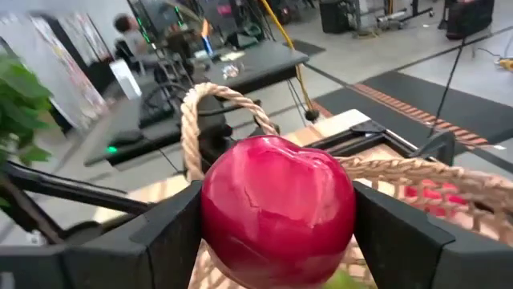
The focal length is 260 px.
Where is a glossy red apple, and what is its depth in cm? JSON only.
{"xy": [278, 208], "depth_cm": 8.1}
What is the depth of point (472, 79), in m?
2.309
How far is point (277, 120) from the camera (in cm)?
256.7
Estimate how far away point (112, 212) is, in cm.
63.5
